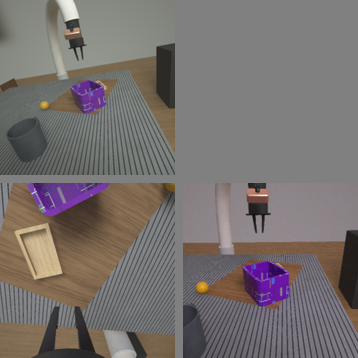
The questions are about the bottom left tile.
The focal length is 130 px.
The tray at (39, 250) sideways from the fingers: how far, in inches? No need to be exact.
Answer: left 2 in
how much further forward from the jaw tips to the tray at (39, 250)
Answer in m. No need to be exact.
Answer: 0.16 m
